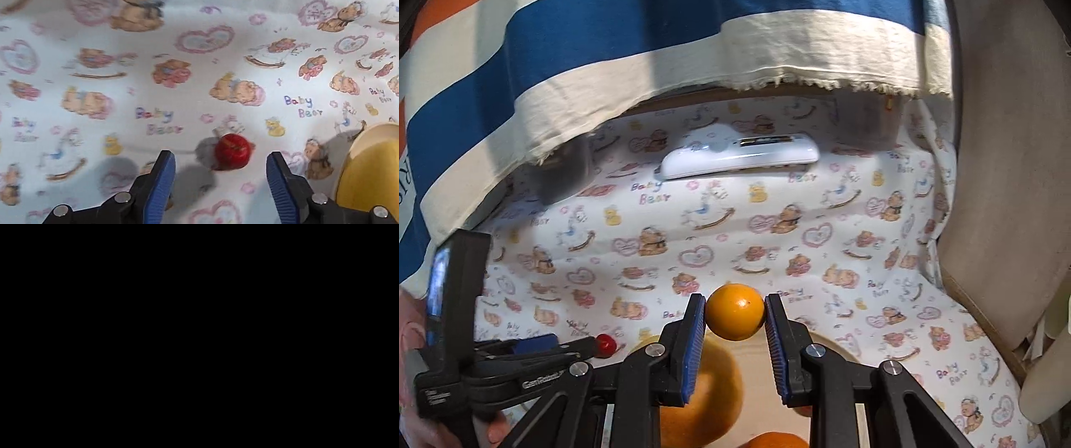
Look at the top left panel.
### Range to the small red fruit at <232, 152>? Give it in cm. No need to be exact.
Around 14 cm.

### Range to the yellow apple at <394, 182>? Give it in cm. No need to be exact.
Around 8 cm.

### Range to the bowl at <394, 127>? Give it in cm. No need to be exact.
Around 17 cm.

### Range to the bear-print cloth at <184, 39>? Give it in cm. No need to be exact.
Around 13 cm.

